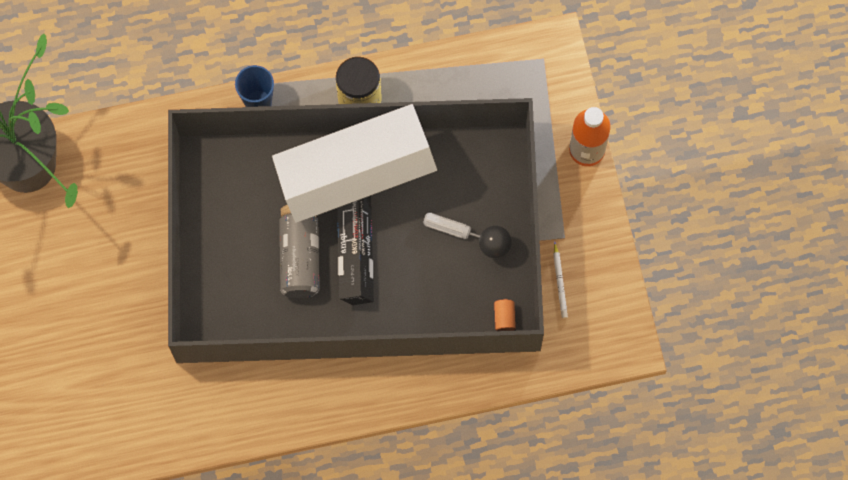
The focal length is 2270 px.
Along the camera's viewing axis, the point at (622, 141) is 4.8 meters out.
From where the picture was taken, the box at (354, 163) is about 3.7 meters away.
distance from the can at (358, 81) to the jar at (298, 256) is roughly 0.3 meters
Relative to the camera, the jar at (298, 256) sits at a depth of 3.7 meters.
